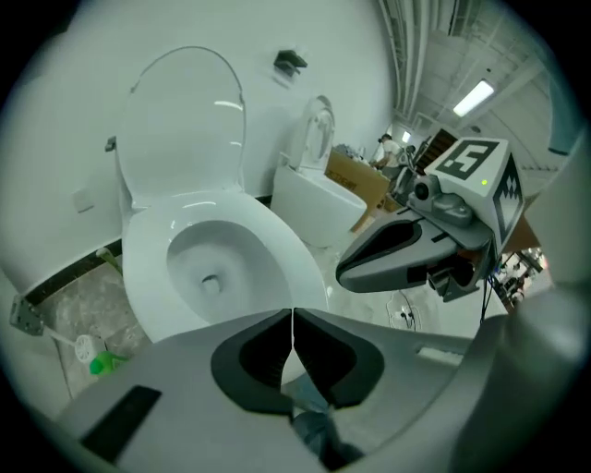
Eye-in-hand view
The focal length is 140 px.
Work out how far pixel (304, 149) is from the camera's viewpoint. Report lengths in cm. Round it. 76 centimeters
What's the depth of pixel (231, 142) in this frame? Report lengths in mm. 355 millimeters
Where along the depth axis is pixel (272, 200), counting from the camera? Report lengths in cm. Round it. 105 centimeters
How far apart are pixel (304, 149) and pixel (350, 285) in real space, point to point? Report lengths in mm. 871 millimeters
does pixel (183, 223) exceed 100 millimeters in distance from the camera yes
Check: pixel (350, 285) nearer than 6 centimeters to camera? no
